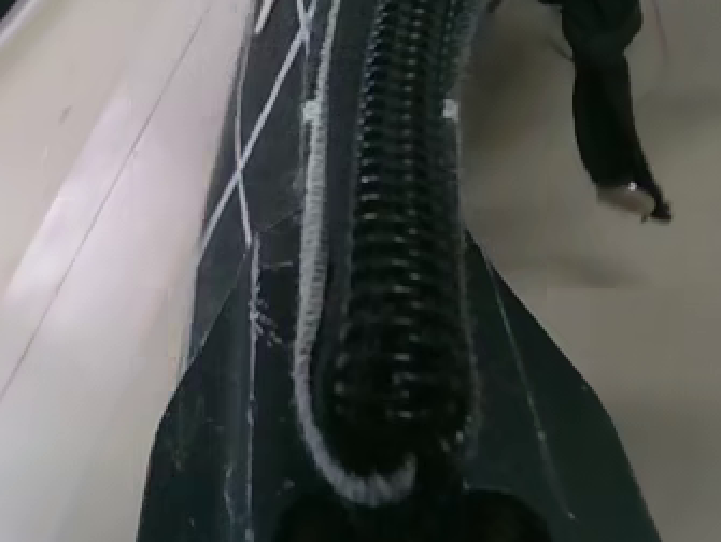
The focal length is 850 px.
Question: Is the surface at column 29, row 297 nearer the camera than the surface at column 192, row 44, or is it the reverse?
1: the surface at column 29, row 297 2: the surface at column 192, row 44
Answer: 1

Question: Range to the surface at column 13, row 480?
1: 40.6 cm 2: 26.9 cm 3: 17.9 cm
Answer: 3

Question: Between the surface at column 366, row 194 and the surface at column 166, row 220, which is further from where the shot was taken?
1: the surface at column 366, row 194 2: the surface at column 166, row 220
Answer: 2

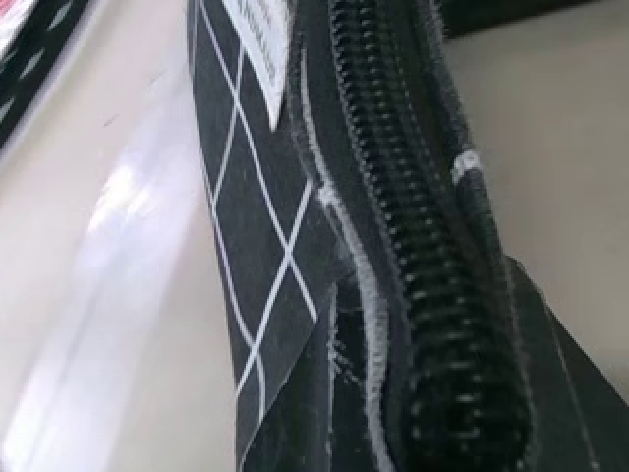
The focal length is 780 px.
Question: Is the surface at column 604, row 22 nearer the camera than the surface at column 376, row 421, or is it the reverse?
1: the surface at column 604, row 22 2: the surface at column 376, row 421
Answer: 2

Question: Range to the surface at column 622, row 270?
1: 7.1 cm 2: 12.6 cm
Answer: 2

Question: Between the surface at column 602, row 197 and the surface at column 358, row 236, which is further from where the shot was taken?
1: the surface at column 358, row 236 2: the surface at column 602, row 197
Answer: 2

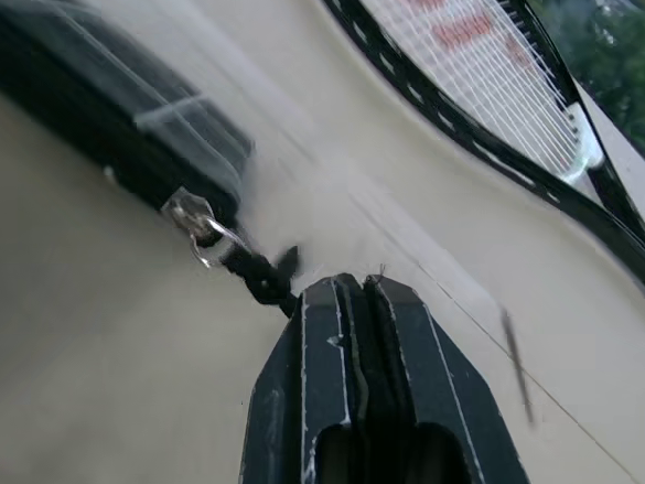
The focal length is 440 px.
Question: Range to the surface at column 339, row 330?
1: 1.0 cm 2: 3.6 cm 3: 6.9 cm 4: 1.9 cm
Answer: 3

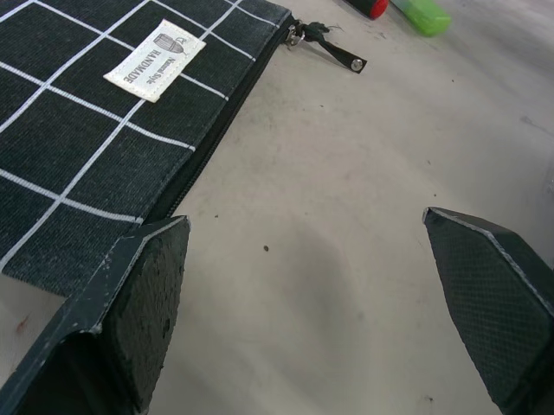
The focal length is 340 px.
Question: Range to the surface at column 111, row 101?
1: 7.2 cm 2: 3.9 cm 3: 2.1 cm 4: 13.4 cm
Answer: 4

